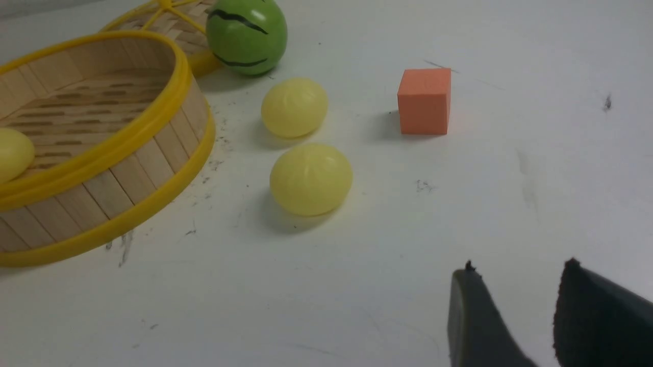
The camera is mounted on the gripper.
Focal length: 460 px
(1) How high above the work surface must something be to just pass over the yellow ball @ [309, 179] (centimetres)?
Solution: 3.6 cm
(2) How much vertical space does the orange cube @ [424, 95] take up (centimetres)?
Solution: 3.6 cm
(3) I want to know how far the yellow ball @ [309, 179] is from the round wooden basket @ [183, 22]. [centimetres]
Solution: 30.9 cm
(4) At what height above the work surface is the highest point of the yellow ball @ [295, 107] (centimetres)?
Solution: 3.7 cm
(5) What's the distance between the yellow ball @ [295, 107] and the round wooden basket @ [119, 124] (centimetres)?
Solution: 15.1 cm
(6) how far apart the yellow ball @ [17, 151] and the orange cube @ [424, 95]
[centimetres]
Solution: 29.7 cm
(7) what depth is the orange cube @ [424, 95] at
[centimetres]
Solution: 31.6 cm
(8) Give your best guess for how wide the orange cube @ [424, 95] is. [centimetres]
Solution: 3.5 cm
